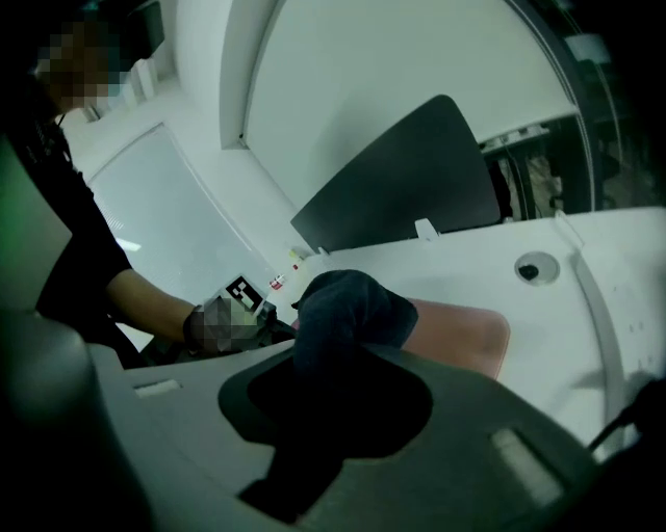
- Measured from the camera, is point <285, 206> farther than point <341, 212>?
- Yep
- Point <263, 233> and point <240, 278>: which of them is farther from the lens?
- Point <263, 233>
- Could you check if point <420, 198> is closer to the camera than 140 millimetres?
- Nope
- What's the distance to point <338, 156> from the camera position (mm)?
- 532 millimetres
- Distance from point <338, 156> to point <263, 233> (mm)?
- 675 millimetres
- How far back from the lens is point <190, 257> (mm)?
- 791 millimetres
